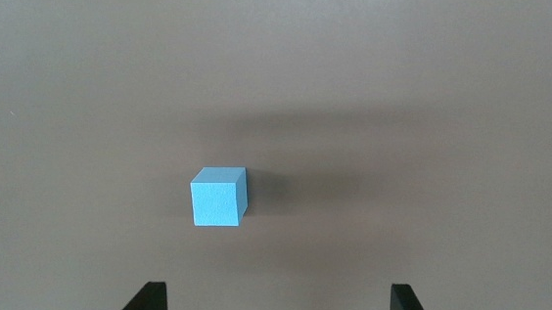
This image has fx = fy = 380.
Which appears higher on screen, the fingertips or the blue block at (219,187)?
the blue block at (219,187)
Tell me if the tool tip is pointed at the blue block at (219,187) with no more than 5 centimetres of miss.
no
